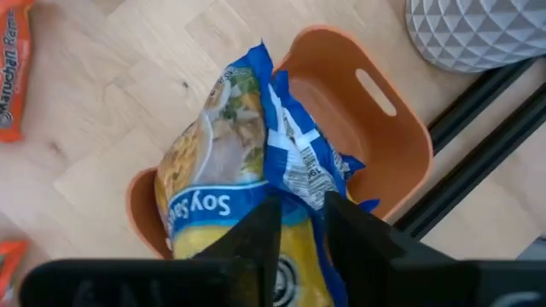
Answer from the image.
- How much more forward travel do the fingers need to be level with the orange tray at (375, 128)? I need it in cm.
= 14
- is the orange tray at (375, 128) more right than the gripper fingers
True or false?
= true
